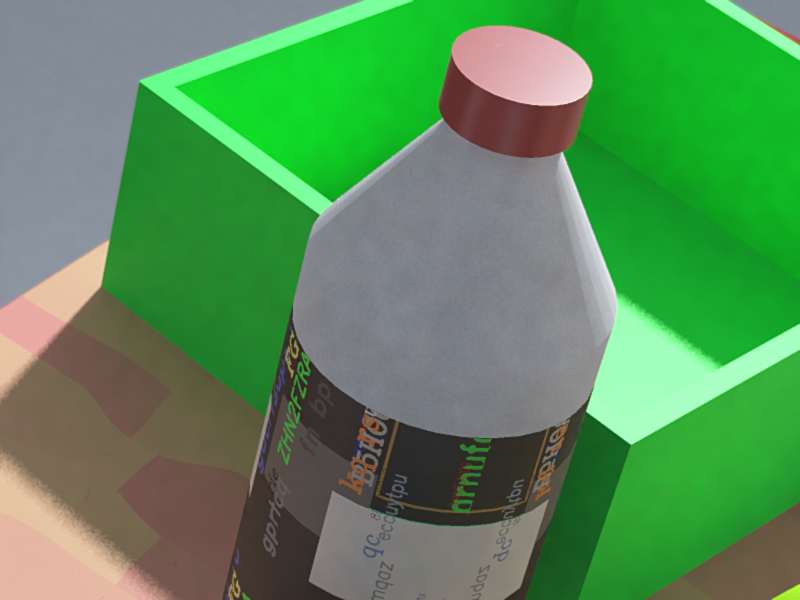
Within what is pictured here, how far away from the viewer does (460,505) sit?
0.61m

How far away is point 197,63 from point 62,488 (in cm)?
12.6

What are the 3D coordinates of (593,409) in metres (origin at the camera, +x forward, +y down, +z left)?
(0.674, 0.026, -0.047)

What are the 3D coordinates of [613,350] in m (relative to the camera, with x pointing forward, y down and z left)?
(0.810, 0.015, -0.062)

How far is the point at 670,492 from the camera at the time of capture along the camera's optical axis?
70.2cm

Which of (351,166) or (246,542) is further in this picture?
(351,166)

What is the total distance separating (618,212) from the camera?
870 millimetres

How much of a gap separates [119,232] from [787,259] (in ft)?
0.71

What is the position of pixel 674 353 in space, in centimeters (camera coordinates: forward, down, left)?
(81.6, 1.6, -8.0)

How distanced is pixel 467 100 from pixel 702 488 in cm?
18.1

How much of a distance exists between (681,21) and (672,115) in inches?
1.24

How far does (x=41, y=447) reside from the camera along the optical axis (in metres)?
0.73

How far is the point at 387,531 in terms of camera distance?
0.61 metres

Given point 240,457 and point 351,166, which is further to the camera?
point 351,166

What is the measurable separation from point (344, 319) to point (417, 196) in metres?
0.03

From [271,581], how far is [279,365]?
5.1 cm

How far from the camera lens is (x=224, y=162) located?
734 mm

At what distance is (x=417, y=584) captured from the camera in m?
0.62

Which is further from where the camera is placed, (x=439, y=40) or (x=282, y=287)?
(x=439, y=40)

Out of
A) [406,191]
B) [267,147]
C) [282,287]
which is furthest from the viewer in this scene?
[267,147]

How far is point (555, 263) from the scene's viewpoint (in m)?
0.59

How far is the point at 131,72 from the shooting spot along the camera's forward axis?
265.1 cm

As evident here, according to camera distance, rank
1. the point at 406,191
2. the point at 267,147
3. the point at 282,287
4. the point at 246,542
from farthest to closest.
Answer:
1. the point at 267,147
2. the point at 282,287
3. the point at 246,542
4. the point at 406,191
